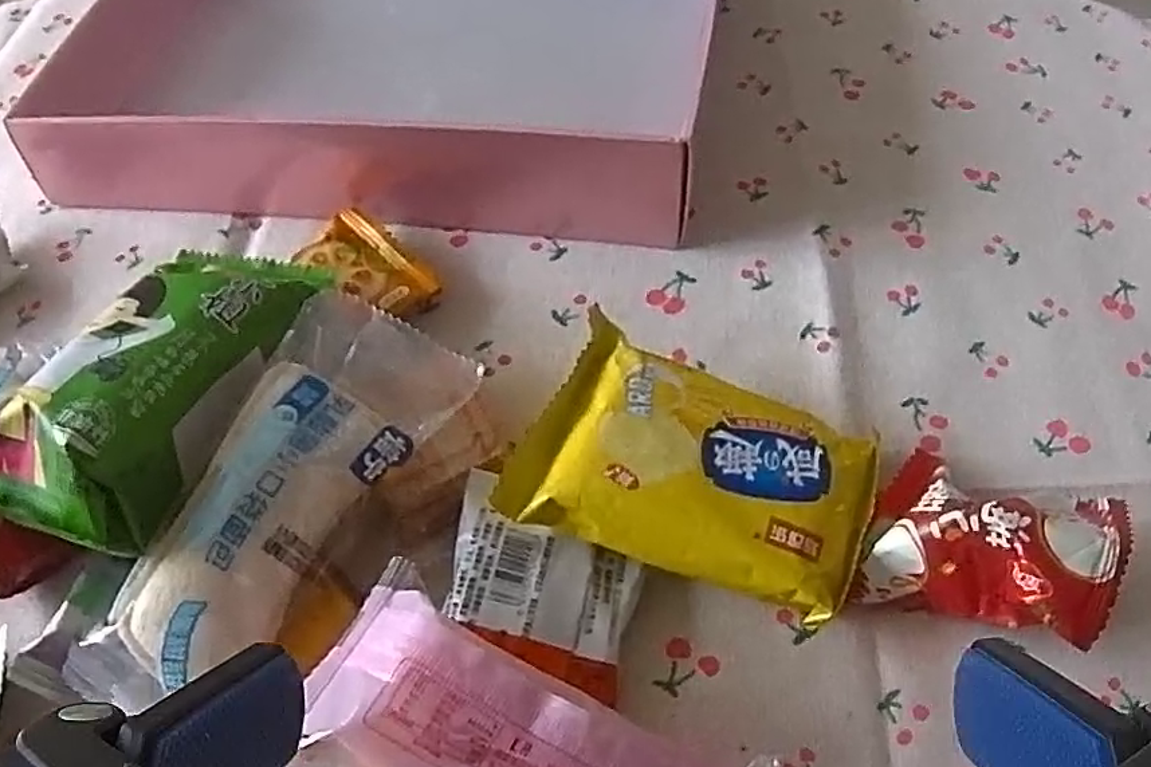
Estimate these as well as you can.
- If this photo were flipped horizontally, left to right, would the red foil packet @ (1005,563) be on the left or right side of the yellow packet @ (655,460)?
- Left
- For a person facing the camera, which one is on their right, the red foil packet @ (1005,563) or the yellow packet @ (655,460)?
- The yellow packet
